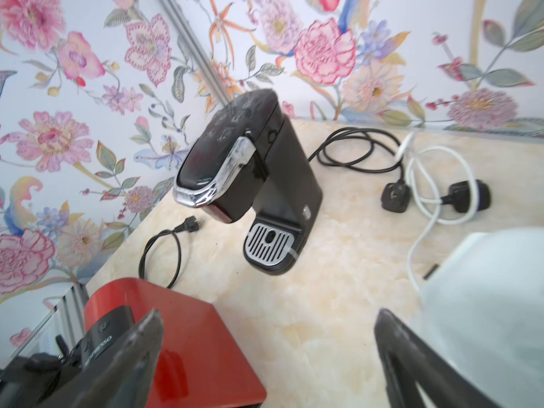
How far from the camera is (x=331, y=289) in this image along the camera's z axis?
374 millimetres

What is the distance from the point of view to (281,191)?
36.0 centimetres

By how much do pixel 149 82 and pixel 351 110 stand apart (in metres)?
0.59

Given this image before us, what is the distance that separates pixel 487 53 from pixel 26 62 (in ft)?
2.97

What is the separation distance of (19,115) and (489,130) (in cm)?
100.1

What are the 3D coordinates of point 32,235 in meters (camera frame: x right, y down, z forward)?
(-0.634, 0.079, 0.596)

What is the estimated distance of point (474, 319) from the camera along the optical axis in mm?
115

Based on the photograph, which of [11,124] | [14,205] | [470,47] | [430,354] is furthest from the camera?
[14,205]

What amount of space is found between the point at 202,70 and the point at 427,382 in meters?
0.89

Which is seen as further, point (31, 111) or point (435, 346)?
point (31, 111)

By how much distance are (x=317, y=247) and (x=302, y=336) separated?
13.8 cm

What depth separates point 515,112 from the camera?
0.38 m

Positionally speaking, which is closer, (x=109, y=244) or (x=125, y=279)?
(x=125, y=279)

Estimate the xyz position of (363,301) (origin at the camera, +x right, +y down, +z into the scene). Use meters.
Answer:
(0.136, 0.134, 0.346)

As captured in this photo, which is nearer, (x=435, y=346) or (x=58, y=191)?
(x=435, y=346)

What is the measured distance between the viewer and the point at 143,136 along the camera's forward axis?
0.71 metres

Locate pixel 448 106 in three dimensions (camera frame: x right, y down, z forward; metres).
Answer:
(0.336, -0.174, 0.434)

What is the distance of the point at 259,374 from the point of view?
351mm

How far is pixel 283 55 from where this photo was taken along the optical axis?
563 mm

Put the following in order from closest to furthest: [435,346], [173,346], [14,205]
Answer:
[435,346], [173,346], [14,205]

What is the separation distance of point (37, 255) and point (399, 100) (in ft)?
3.20

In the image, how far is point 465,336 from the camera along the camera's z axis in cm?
11.4

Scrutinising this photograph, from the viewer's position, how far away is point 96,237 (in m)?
0.70
